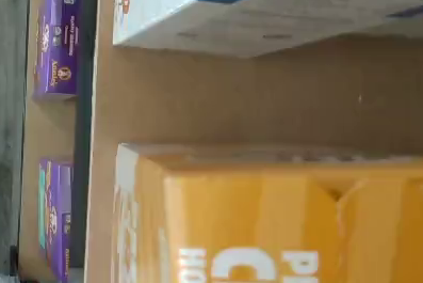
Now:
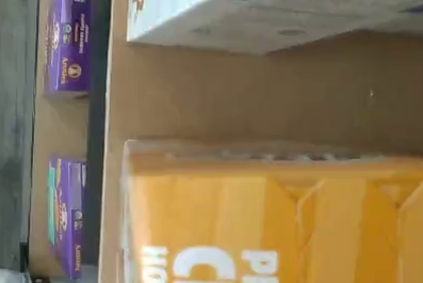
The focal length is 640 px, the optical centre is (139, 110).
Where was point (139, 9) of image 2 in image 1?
[124, 12]
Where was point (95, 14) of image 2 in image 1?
[83, 16]
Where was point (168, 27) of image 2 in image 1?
[154, 31]
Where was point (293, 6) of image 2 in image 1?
[278, 11]
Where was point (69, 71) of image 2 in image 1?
[59, 73]
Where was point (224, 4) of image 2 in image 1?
[208, 8]
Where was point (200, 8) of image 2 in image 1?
[185, 12]
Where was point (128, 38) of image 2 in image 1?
[114, 42]
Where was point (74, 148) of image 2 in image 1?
[64, 152]
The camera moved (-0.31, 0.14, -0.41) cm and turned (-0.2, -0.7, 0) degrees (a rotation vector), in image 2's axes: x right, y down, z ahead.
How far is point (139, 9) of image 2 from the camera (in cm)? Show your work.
Same point in image 1: (124, 12)
Lens distortion: small
Corrected for the turn = (124, 12) rotated by (0.2, 0.7, 0) degrees = (132, 10)
Disparity in x = 132 - 139 = -7 px, too small to triangulate
Depth ~ 30.2 cm
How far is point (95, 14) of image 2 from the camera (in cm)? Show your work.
Same point in image 1: (83, 16)
Lens distortion: small
Corrected for the turn = (83, 16) rotated by (0.2, 0.7, 0) degrees = (91, 14)
Disparity in x = 91 - 95 = -4 px, too small to triangulate
Depth ~ 38.1 cm
